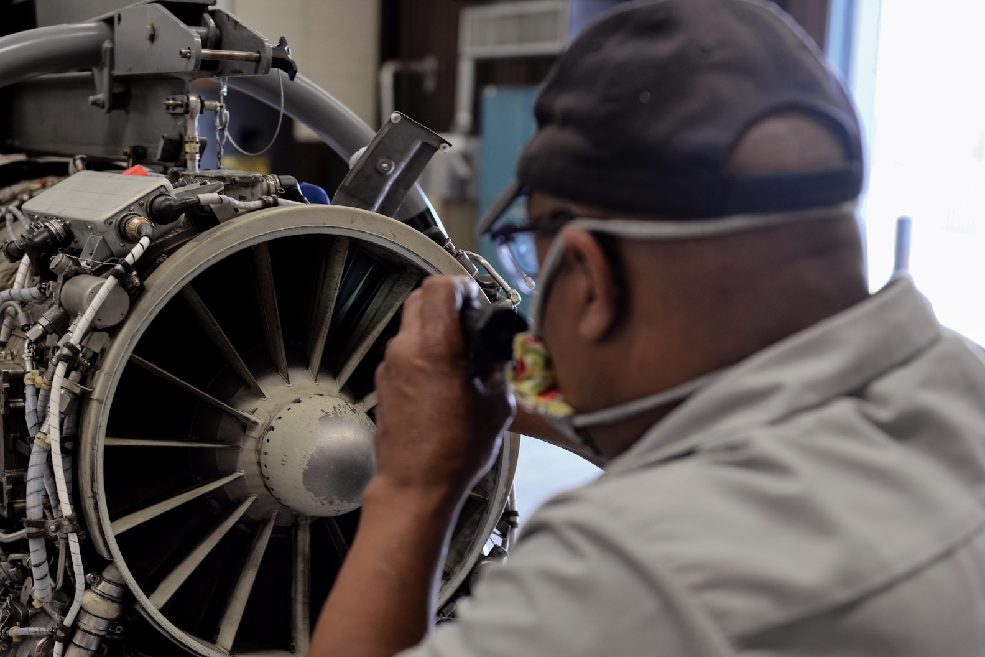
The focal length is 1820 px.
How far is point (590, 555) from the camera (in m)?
1.19
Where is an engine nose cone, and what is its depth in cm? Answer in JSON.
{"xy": [318, 455], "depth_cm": 177.4}
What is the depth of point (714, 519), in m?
1.18
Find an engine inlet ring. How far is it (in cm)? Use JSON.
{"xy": [242, 399], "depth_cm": 185.9}
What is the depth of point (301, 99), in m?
2.24
